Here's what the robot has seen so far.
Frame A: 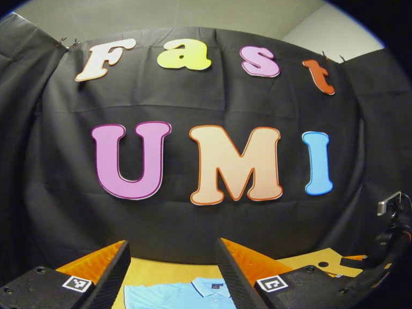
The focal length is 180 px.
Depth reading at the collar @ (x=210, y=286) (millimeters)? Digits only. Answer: 393
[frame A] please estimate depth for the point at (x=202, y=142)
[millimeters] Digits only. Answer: 556
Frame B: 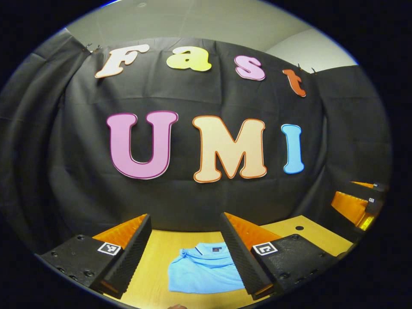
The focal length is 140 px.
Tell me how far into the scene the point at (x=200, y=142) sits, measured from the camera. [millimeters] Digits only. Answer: 514
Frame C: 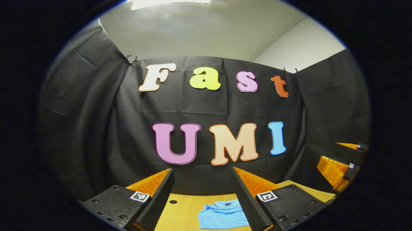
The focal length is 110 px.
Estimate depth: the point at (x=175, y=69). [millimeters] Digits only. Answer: 820
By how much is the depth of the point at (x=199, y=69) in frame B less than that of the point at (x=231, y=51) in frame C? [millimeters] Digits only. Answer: 1614
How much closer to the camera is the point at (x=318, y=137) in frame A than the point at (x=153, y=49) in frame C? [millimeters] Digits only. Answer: 1105
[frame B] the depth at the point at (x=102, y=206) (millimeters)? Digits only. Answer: 460
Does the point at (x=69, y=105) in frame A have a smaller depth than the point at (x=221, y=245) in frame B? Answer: No
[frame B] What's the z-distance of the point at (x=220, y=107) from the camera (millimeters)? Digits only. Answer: 540
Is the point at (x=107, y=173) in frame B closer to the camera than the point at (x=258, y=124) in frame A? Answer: Yes
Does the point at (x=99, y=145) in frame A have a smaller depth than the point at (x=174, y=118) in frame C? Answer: Yes
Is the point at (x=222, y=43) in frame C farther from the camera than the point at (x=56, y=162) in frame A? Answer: Yes
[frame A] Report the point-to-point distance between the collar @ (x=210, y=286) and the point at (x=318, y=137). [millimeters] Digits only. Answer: 727
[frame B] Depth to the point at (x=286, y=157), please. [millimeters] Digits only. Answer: 573
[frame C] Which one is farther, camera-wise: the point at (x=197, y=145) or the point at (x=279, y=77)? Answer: point at (x=279, y=77)
